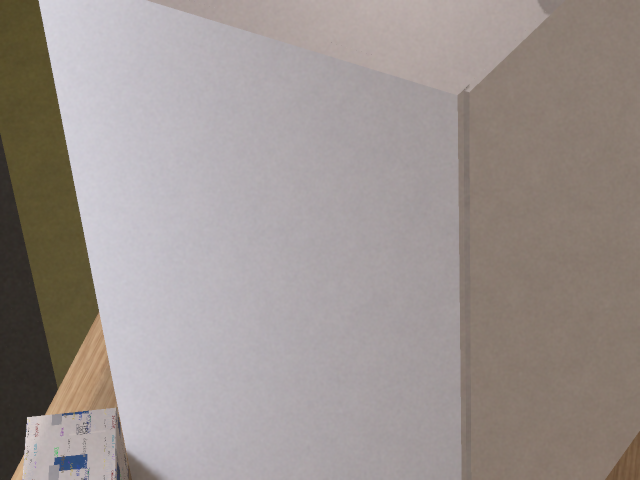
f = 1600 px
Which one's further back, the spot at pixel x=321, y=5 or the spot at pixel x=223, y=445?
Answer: the spot at pixel x=223, y=445
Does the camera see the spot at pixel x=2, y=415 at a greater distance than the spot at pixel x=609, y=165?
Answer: yes
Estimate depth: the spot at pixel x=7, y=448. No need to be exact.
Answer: approximately 209 cm
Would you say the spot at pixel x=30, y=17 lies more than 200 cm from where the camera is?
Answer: yes
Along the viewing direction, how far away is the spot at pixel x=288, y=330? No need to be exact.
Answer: approximately 102 cm
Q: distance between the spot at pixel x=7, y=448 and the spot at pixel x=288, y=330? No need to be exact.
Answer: approximately 116 cm
